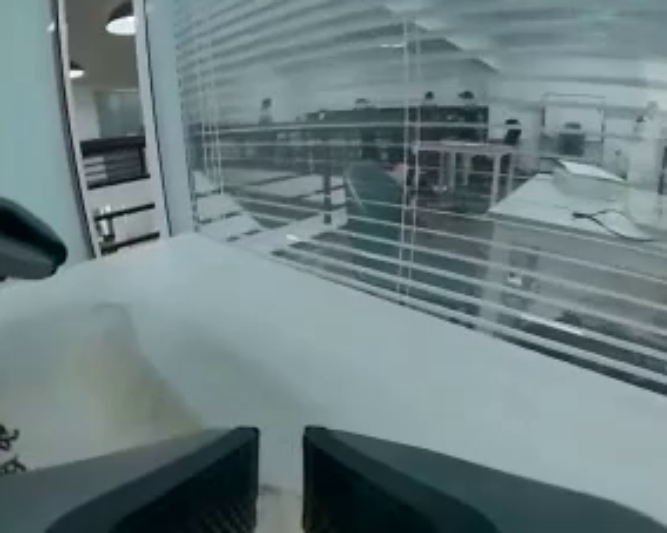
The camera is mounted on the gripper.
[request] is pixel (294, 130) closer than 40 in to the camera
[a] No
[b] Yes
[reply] b
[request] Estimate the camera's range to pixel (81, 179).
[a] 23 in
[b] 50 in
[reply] b
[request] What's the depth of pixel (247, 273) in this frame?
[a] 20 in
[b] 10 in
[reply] a
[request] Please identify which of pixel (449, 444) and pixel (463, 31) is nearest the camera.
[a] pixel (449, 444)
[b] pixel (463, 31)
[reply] a
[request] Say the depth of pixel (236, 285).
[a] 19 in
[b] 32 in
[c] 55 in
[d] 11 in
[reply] a
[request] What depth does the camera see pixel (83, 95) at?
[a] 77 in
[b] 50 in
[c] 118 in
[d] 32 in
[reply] a
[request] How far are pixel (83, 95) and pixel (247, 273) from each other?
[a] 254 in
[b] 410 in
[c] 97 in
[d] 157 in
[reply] c
